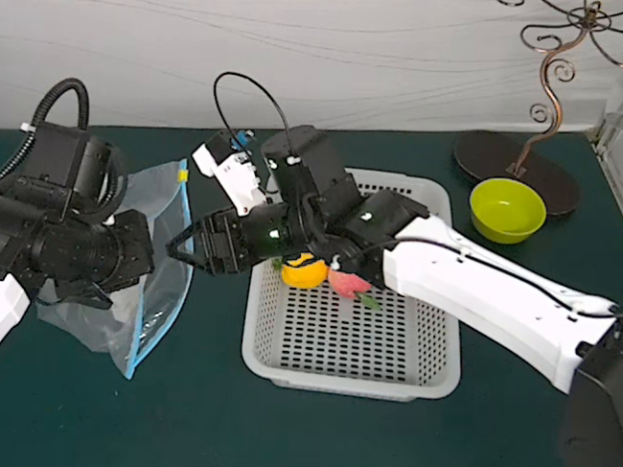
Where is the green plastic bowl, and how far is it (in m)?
(507, 211), 1.118 m
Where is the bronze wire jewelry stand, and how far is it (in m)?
(481, 157), 1.183 m
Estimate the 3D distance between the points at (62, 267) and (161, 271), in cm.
32.2
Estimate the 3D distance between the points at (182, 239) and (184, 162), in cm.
9.2
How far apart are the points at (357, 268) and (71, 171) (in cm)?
25.9
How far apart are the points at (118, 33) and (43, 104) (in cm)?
53.6
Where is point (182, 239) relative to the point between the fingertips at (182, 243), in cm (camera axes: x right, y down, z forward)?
0.4, -0.7, -4.7
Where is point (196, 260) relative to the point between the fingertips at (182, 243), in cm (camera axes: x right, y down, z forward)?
1.9, 1.5, -5.3
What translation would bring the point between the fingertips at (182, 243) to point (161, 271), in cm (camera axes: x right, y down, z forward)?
-3.0, 3.8, 4.9
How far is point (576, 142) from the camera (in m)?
1.242
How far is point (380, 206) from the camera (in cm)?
63.9
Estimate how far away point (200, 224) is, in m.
0.725
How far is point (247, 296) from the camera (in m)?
0.908
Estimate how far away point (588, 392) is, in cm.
47.1
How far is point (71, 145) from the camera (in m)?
0.569
